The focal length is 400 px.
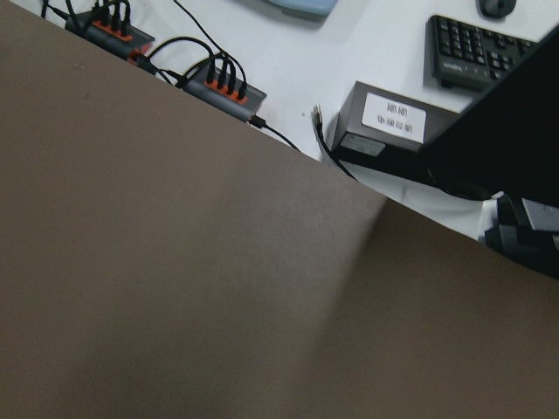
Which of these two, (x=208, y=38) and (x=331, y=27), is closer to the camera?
(x=208, y=38)

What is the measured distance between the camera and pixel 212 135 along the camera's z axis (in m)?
0.41

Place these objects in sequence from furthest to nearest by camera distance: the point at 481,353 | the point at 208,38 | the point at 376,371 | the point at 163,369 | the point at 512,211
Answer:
the point at 208,38
the point at 512,211
the point at 481,353
the point at 376,371
the point at 163,369

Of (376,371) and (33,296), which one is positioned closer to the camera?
(33,296)

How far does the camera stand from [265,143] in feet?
1.37

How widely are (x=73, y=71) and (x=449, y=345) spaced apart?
1.488 feet

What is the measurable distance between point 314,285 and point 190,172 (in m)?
0.16

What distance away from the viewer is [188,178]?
0.39m

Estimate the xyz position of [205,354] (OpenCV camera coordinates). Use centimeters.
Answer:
(-6.2, 12.2, 33.5)

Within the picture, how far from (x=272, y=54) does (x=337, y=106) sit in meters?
0.12

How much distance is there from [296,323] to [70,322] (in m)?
0.19

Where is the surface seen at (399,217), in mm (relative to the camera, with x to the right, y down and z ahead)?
(122, 10, 413)

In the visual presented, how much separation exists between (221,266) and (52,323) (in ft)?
0.46

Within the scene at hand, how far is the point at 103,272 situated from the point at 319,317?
0.19 m

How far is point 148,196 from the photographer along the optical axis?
0.37m

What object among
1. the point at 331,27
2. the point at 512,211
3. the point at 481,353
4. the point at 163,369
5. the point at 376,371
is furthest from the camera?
the point at 331,27

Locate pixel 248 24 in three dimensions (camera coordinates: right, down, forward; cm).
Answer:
(-4.8, -27.5, 60.5)

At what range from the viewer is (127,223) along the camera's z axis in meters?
0.36

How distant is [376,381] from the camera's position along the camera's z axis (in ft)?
1.15

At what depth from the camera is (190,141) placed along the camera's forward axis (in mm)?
403

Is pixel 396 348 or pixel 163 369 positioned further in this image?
pixel 396 348

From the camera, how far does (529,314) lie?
0.40 meters

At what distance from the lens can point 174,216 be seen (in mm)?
372
